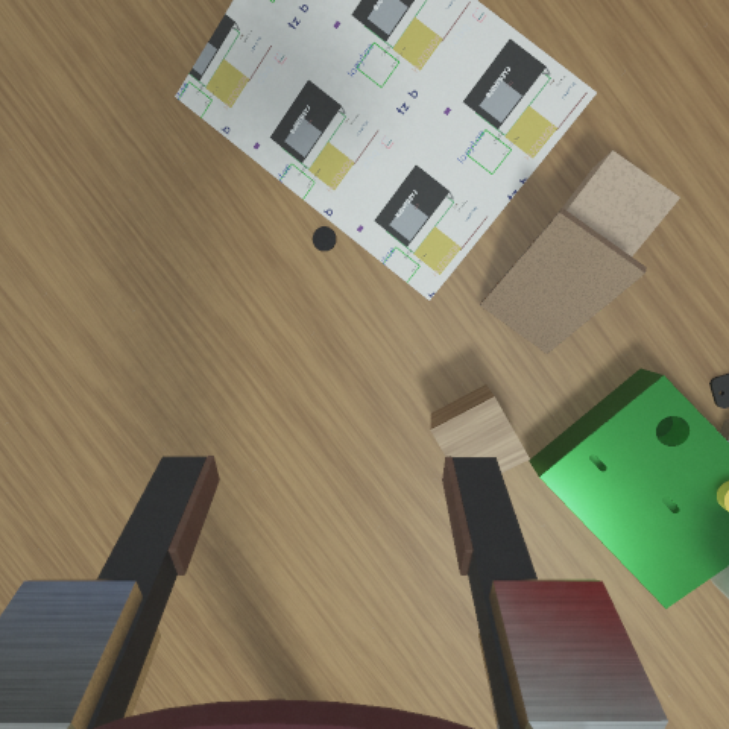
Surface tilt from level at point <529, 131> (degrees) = 0°
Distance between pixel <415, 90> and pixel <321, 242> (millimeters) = 149 mm
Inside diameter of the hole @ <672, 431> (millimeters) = 24 mm
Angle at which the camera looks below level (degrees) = 79°
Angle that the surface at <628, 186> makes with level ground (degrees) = 0°
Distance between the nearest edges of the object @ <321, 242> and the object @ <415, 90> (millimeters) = 4 mm
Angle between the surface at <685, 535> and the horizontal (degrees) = 0°
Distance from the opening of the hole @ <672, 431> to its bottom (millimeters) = 25 mm
